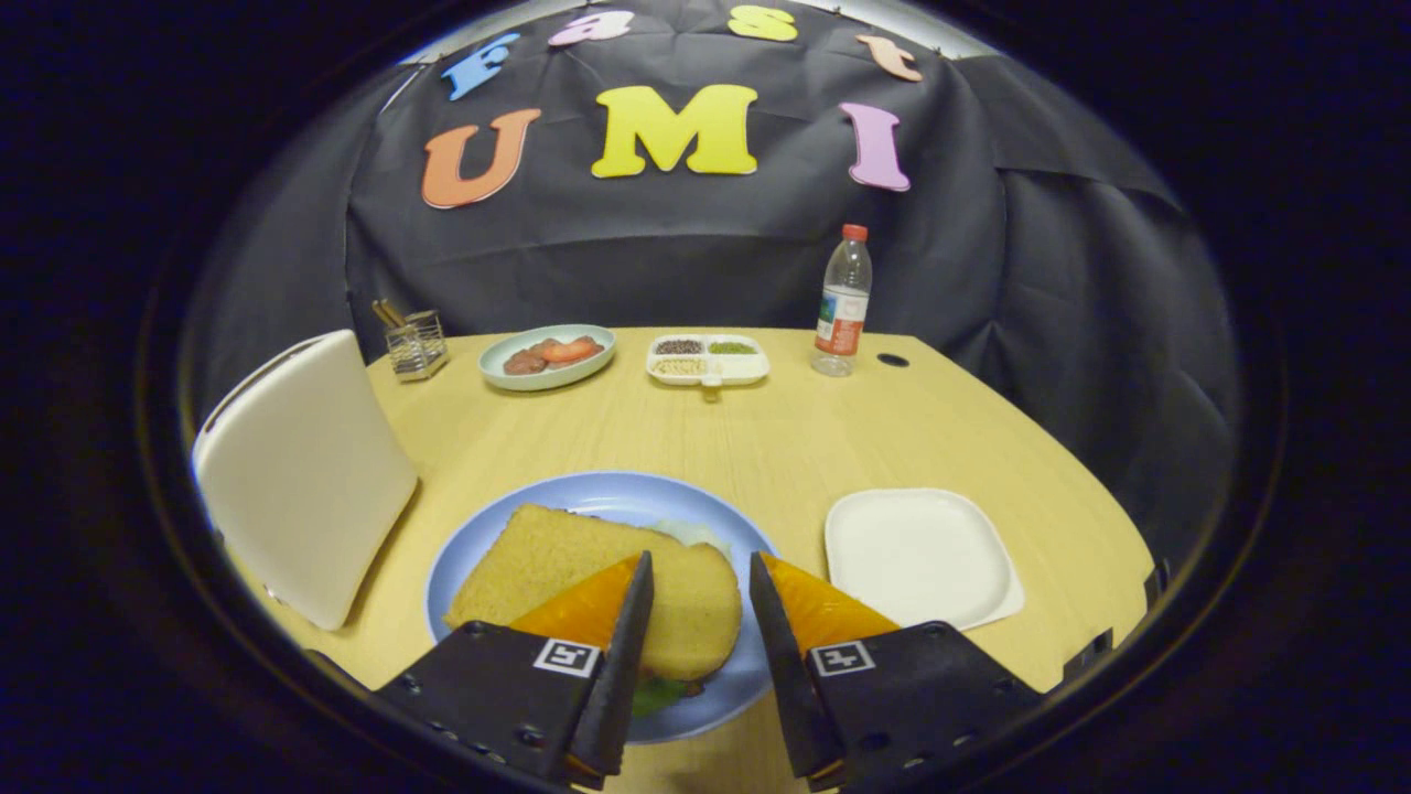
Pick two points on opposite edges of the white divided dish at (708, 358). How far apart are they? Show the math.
True size ≈ 16.5 cm
Opposite edges: (646, 361), (768, 361)
Apparent size = 768 - 646 = 122 px
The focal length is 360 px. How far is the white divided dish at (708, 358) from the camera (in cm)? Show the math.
Distance from the camera = focal length · true size / apparent size = 360 · 16.5 / 122 = 48.7 cm
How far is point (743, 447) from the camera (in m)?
0.32
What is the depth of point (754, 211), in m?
0.65
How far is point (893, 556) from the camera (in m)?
0.20
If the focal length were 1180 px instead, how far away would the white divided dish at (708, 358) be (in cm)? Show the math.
Distance from the camera = focal length · true size / apparent size = 1180 · 16.5 / 122 = 159.6 cm
